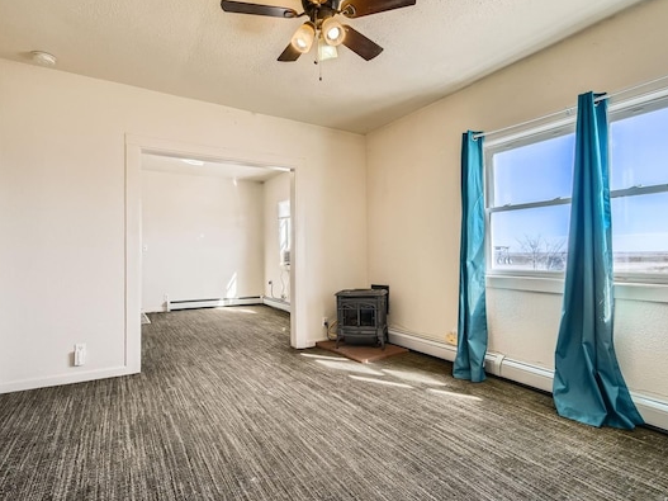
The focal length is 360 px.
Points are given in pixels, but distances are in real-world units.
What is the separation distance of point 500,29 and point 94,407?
3.92 m

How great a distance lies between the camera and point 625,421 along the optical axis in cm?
220

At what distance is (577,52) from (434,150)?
1.44 metres

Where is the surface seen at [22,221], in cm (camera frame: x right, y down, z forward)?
(-252, -24, 298)

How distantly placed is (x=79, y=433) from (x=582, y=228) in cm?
349

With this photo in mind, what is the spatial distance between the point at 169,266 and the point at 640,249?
6.88 m

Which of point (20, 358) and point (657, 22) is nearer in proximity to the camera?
point (657, 22)

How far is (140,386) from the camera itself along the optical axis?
3070 mm

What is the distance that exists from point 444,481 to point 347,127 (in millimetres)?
3833

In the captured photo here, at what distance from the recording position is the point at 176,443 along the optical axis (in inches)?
85.2

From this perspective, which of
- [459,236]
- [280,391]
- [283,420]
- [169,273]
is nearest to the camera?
[283,420]

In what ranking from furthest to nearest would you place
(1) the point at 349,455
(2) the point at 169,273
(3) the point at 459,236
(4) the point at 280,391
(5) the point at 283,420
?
(2) the point at 169,273 → (3) the point at 459,236 → (4) the point at 280,391 → (5) the point at 283,420 → (1) the point at 349,455

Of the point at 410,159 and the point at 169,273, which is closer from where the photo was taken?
the point at 410,159

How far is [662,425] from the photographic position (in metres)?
2.15

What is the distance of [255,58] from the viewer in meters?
2.85

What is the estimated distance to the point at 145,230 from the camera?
668 cm

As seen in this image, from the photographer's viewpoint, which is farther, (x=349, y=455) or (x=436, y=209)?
(x=436, y=209)

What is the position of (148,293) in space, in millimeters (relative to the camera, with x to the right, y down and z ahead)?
(-3381, 783, 6716)

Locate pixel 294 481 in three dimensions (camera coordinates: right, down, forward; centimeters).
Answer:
(-19, 112, 178)

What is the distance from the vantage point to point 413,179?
13.1 ft

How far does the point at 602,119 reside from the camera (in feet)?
7.66

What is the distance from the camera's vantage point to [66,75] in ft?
10.2

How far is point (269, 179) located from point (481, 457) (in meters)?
6.47
